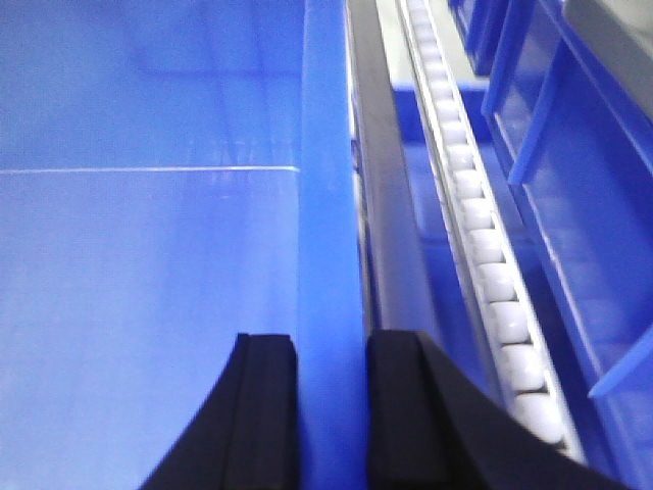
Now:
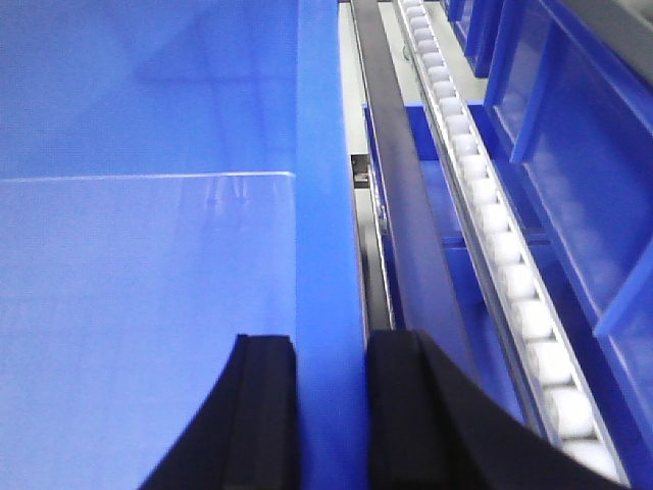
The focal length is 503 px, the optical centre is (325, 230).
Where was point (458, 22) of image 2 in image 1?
[459, 8]
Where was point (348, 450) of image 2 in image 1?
moved
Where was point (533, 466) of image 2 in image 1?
on the gripper
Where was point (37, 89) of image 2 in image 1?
out of view
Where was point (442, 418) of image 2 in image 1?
on the gripper
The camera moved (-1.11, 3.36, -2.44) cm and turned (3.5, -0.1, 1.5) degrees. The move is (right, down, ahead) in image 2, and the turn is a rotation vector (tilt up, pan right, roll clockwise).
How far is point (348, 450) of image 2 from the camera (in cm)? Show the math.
Same point in image 1: it moved, so can't triangulate
Depth: about 10.3 cm
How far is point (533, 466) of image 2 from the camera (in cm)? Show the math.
Same point in image 1: it moves with the camera, so can't triangulate
Depth: about 6.6 cm
